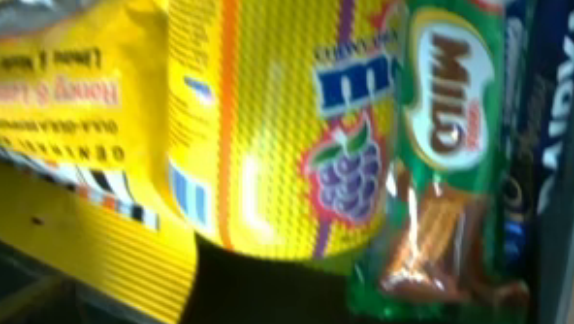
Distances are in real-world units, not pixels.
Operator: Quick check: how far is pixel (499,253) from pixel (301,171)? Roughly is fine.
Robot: Approximately 2 in.
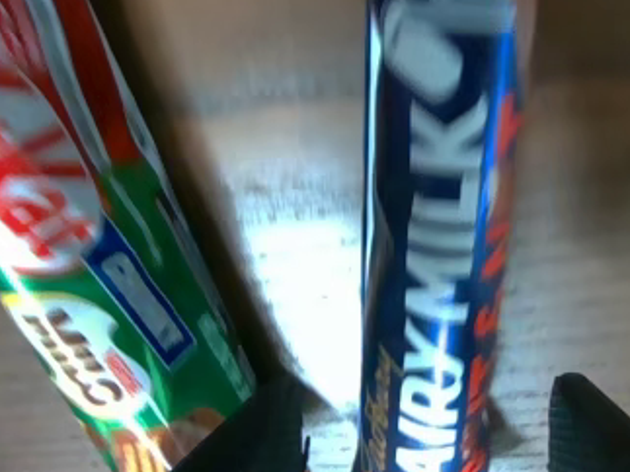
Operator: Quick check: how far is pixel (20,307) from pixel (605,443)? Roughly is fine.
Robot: Approximately 3 in.
